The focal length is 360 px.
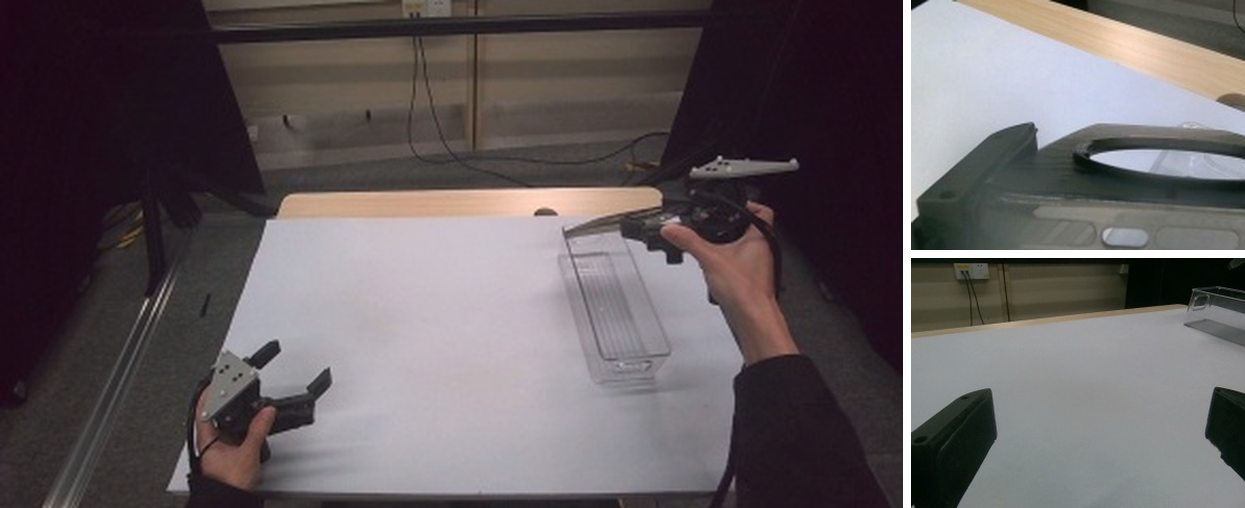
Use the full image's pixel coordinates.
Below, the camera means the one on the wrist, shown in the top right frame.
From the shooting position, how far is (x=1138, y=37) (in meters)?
0.515

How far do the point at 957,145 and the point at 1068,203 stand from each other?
37.2 centimetres

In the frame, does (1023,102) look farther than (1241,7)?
No

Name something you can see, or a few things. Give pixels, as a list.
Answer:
- dark flat lid [1188,195]

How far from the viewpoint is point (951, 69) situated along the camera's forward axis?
0.515m

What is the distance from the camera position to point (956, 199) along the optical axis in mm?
70

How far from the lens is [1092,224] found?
2.62 inches

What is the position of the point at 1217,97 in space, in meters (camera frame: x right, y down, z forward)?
(0.166, -0.032, 0.405)

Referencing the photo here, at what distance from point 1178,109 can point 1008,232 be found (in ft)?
1.089

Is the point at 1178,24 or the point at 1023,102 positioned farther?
the point at 1178,24

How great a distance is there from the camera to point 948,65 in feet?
1.720

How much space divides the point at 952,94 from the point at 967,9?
0.206m

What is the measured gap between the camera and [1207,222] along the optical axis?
0.062 meters

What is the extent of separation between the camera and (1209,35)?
1517 mm

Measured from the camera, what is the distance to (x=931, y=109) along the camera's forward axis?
46.8 cm

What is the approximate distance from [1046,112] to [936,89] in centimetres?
16.1

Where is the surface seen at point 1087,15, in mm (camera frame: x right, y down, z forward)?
(18, -176, 579)

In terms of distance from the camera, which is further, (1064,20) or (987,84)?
(1064,20)
